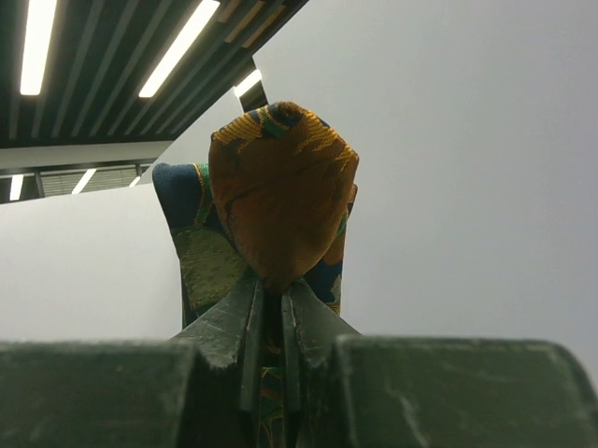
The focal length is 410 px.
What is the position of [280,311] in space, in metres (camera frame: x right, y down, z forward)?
(-0.005, 0.025, 0.116)

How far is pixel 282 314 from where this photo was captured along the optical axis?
0.11 m

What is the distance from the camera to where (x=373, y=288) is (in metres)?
0.70

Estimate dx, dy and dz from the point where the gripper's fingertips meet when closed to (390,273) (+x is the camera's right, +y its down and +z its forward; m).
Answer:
(0.158, 0.062, 0.520)

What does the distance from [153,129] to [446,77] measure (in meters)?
3.62

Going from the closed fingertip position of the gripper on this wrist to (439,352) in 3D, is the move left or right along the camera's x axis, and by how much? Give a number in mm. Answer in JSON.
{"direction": "right", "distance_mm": 22}

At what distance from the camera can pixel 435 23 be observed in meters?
0.59

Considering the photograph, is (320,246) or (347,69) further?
(347,69)

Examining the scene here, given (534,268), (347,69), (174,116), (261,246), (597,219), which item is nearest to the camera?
(261,246)

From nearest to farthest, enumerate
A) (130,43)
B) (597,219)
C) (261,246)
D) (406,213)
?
(261,246) → (597,219) → (406,213) → (130,43)

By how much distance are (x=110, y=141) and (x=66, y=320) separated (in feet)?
11.58

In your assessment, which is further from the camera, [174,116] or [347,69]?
[174,116]

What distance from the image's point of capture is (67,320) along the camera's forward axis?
0.67m

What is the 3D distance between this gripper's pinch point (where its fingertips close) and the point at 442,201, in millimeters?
501

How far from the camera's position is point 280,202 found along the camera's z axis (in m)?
0.11

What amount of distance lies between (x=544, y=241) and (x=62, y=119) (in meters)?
3.56

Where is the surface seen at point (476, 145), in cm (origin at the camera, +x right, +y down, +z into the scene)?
(23.9, -10.7, 55.8)

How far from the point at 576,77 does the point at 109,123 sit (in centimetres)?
362.6

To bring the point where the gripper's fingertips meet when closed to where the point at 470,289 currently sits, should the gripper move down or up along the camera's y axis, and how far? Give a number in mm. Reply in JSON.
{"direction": "down", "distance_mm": 73}

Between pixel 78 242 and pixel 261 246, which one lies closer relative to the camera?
pixel 261 246

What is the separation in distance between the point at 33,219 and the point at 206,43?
2.38 m

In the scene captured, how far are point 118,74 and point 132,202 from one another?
2486mm

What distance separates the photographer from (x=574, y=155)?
1.559 feet

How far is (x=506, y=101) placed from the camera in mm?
526

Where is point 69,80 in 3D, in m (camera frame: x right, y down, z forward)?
(-1.610, -1.007, 2.746)

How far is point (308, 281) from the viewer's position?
13.3cm

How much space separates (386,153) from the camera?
664mm
